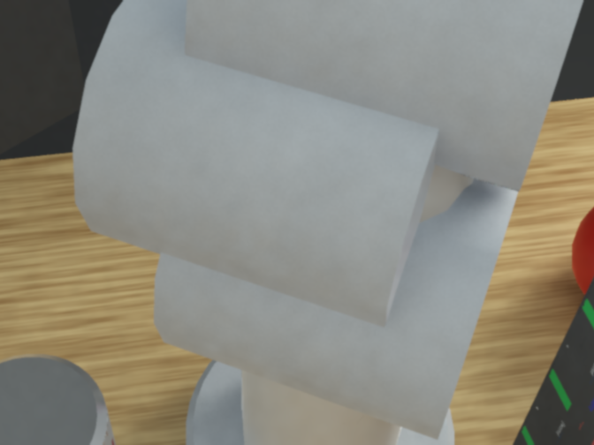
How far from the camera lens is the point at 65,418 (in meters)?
0.439

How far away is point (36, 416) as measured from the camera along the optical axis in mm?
439

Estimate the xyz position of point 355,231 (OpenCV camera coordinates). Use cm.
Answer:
(1.9, 0.3, 32.0)

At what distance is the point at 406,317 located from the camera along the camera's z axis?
0.350m

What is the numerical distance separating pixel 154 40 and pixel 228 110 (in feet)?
0.121

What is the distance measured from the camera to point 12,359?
1.497 feet

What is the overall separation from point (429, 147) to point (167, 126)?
8.7cm

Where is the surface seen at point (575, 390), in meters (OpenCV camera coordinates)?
(0.120, 0.072, 0.427)

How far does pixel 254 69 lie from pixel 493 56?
7.8cm

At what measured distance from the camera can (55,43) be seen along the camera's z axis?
18.31 inches

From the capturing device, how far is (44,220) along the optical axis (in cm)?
64.4

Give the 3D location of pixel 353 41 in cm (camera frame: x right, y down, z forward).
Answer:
(1.7, -5.6, 30.5)

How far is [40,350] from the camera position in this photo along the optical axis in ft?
1.918

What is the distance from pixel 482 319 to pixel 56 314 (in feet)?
0.855

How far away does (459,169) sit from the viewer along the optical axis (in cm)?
33.2

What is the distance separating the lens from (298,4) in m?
0.305

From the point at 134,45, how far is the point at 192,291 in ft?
0.309

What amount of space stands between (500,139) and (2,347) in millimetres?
379
